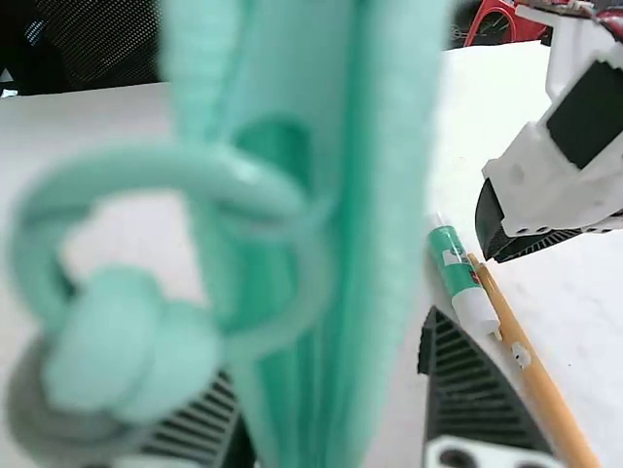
> Checking: how far is the pencil seen at (531, 370) from the glue stick seen at (458, 278) in centimeters?
5.6
> Could you figure out which of the point at (114, 125) and the pencil seen at (531, 370) is farther away?
point at (114, 125)
> Which one is deeper in the image, the point at (177, 209) or the glue stick seen at (458, 278)?
point at (177, 209)
> Is the point at (506, 74) set back farther from the camera than the point at (453, 256)? Yes or no?
Yes
> Report the depth value at the point at (163, 244). I need it in centimeters.
27.3
> Which one is farther, camera-wise: the point at (602, 343) or the point at (517, 121)?
point at (517, 121)
> distance the point at (506, 74) and the point at (453, 256)
I need it in centimeters.
23.6
> Calculate the distance from the point at (517, 121) to the point at (602, 343). I need it in centimeters.
19.2
